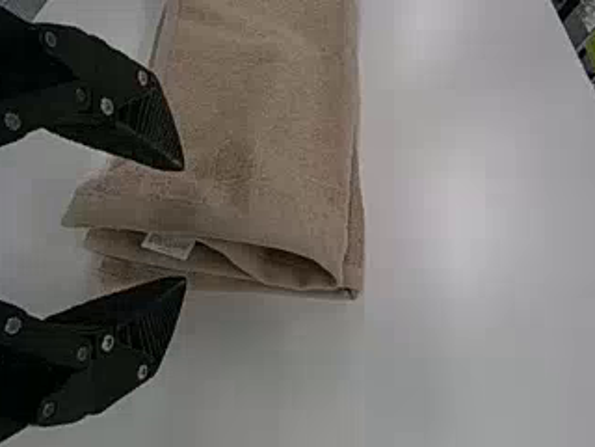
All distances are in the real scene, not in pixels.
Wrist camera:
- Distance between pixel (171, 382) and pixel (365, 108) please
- 0.27 meters
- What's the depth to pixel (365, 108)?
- 0.36 meters
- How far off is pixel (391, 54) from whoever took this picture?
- 0.42 meters
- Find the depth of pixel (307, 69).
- 0.34 meters
